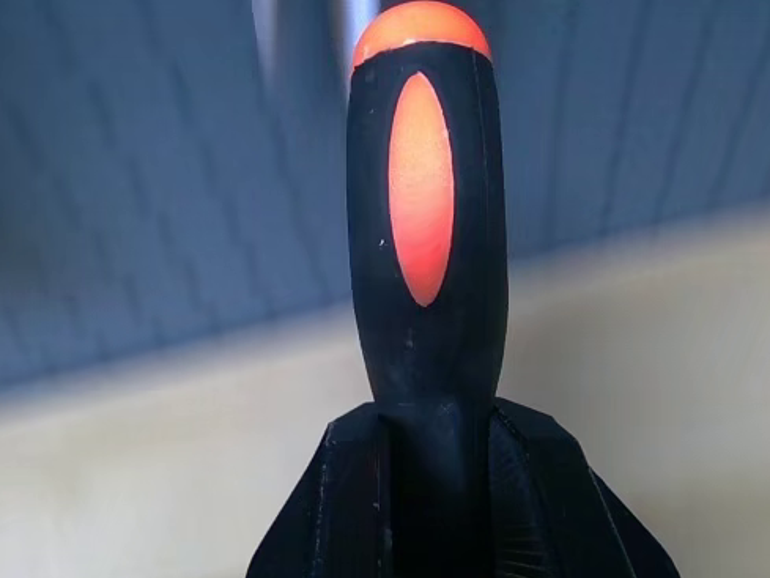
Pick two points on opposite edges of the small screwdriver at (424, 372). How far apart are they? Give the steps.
True size ≈ 1.9 cm
Edges: (368, 374), (497, 370)
Size in the image = √((497 − 368)² + (374 − 370)²) = 129 px
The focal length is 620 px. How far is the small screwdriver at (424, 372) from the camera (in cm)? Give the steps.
Depth = focal length × true size ÷ size in the image = 620 × 1.9 ÷ 129 = 9.1 cm
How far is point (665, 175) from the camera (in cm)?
27.3
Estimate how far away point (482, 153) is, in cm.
9.0
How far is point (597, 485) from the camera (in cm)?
7.2
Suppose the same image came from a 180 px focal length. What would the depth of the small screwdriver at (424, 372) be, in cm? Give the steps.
Depth = focal length × true size ÷ size in the image = 180 × 1.9 ÷ 129 = 2.7 cm
